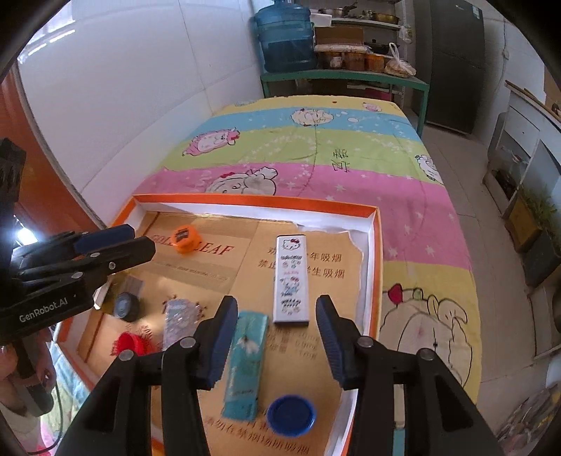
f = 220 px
### How much distance separates the camera from the teal packet at (245, 361)? Report lengths in inches. A rough figure will do. Digits only.
5

### I need to know which of the red cap at (131, 343) and the orange cap at (184, 239) is farther from the camera.
orange cap

### Of the striped cartoon quilt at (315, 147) and the white Hello Kitty box, which sits deeper in the scene?
striped cartoon quilt

### how far away is the white Hello Kitty box at (290, 276) from the blue cap at (290, 415)
Report lengths in inches. A rough figure will do. Digits only.
4

### What's the actual width across the white Hello Kitty box? Report lengths in inches. A rough figure will do. Digits only.
1

